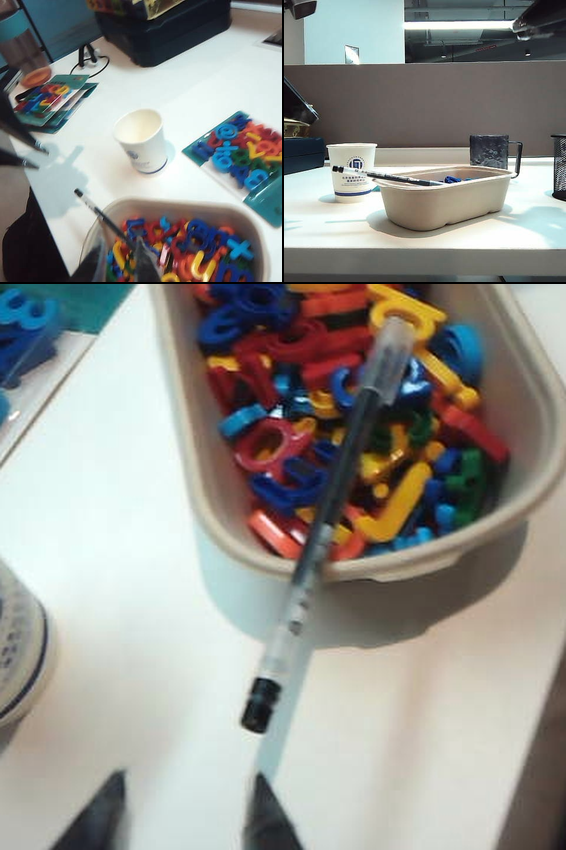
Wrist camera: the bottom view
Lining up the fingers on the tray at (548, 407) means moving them 93 mm right and 11 mm up.
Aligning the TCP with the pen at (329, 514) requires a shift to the right.
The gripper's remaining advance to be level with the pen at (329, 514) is 104 mm.
